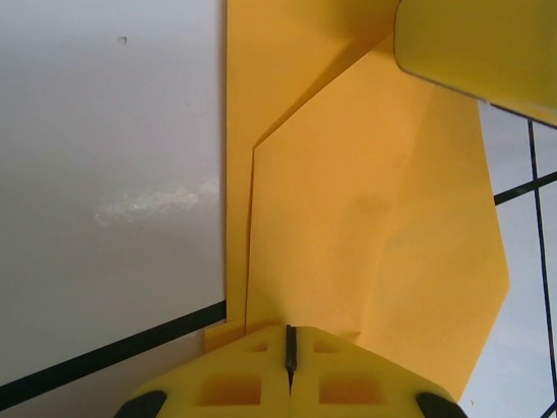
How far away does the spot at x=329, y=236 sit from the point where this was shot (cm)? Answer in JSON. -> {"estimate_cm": 10.4}
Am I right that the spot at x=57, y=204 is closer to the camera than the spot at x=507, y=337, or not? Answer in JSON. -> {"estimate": true}
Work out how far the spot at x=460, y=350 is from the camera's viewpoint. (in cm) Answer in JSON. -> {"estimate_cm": 13.8}
